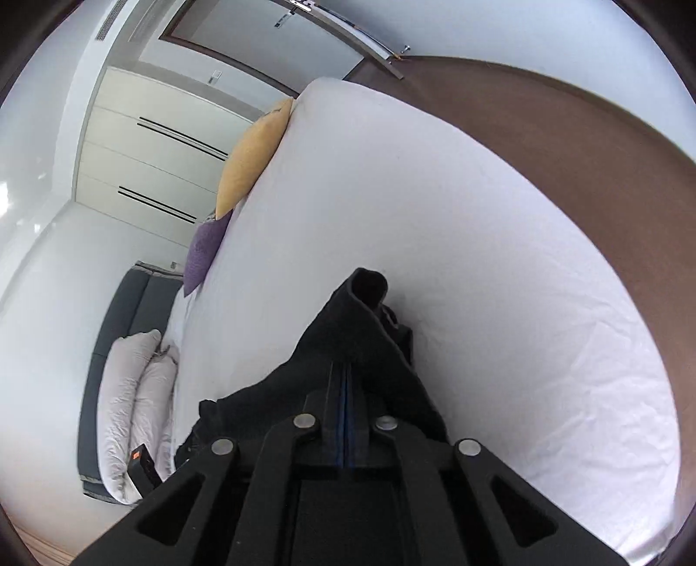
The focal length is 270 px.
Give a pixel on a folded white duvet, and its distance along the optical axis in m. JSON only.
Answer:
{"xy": [134, 409], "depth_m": 0.908}

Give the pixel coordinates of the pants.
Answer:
(360, 322)

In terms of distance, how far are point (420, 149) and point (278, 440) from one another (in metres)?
0.197

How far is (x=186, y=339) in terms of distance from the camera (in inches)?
43.64

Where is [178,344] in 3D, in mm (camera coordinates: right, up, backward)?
(-991, -245, -1323)

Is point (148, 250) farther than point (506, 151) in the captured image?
Yes

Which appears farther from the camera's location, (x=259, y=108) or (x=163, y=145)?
(x=259, y=108)

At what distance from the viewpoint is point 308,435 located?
76mm

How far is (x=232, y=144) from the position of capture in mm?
1898

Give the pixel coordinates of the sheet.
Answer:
[500, 270]

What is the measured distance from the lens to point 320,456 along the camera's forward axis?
7.0 cm

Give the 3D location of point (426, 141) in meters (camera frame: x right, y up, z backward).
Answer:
(0.058, 0.120, -0.167)

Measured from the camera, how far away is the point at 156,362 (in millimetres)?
1134

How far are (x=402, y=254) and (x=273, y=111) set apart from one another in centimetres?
88.1

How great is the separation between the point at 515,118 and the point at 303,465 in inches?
44.45

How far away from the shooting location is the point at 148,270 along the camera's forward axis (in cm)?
189.4

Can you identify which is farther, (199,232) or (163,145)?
(163,145)

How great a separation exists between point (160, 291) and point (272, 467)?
7.743 feet

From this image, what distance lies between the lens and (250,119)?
5.858 feet

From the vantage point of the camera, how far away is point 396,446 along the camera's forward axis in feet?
0.228
